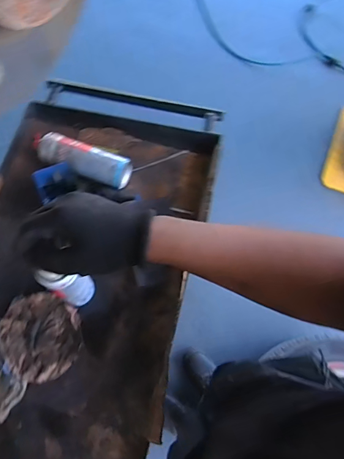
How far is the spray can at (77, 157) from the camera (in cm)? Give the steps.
Edges: (34, 142), (130, 176)
True size: about 22.4 cm
Apparent size = sqrt((130 - 34)^2 + (176 - 142)^2) = 102 px
Focal length: about 360 px
Distance from the camera = focal length * true size / apparent size = 360 * 22.4 / 102 = 79.1 cm
